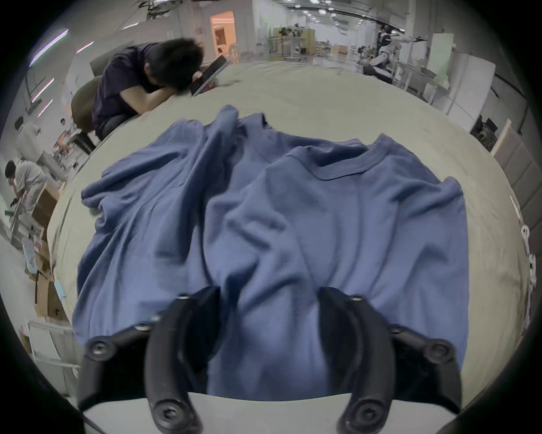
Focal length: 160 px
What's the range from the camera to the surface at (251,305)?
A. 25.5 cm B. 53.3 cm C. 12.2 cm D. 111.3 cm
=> C
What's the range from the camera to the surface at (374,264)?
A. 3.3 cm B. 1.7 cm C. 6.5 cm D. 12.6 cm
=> D
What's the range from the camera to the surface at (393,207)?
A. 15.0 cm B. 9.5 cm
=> A
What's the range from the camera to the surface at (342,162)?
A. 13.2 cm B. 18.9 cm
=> B
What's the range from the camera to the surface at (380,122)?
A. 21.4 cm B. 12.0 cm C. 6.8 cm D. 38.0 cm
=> A
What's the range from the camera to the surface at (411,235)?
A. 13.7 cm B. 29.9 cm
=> A
